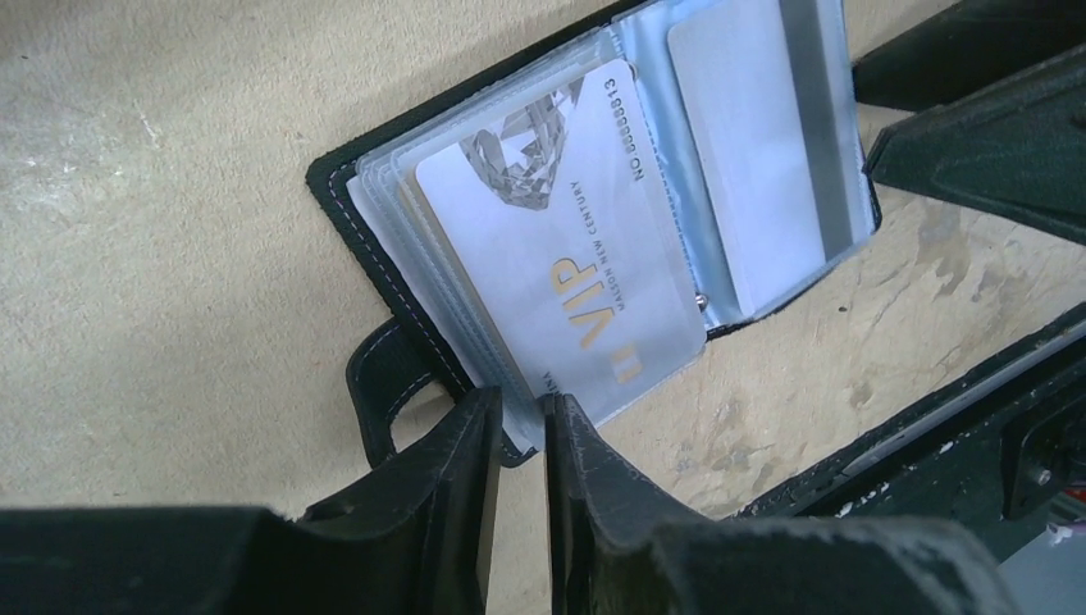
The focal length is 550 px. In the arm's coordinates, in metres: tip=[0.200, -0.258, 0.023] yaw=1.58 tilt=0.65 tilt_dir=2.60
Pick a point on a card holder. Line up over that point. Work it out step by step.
Card holder: at (585, 214)
Going straight down, the gripper lands at: (522, 402)
Error right in the picture ≈ 0.013 m
Error up in the picture ≈ 0.051 m
Picture right, in the arm's axes = (cos(yaw), sin(yaw)) = (cos(1.58), sin(1.58)) = (-0.009, 1.000)
Picture up, in the arm's axes = (-sin(yaw), cos(yaw)) = (-1.000, -0.009)
Move = error right · picture right + error up · picture up = 0.013 · (-0.009, 1.000) + 0.051 · (-1.000, -0.009) = (-0.051, 0.013) m
Target = tip + move = (0.200, -0.258) + (-0.051, 0.013) = (0.149, -0.245) m
Distance to move = √((-0.051)² + 0.013²) = 0.053 m
Lined up to begin with (within 0.02 m)? 0.053 ≥ 0.02, so no
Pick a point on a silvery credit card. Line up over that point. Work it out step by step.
Silvery credit card: at (544, 197)
Going straight down, the gripper lands at: (522, 402)
Error right in the picture ≈ 0.003 m
Error up in the picture ≈ 0.055 m
Picture right, in the arm's axes = (cos(yaw), sin(yaw)) = (cos(1.58), sin(1.58)) = (-0.009, 1.000)
Picture up, in the arm's axes = (-sin(yaw), cos(yaw)) = (-1.000, -0.009)
Move = error right · picture right + error up · picture up = 0.003 · (-0.009, 1.000) + 0.055 · (-1.000, -0.009) = (-0.055, 0.003) m
Target = tip + move = (0.200, -0.258) + (-0.055, 0.003) = (0.145, -0.255) m
Distance to move = √((-0.055)² + 0.003²) = 0.055 m
Lined up to begin with (within 0.02 m)? 0.055 ≥ 0.02, so no
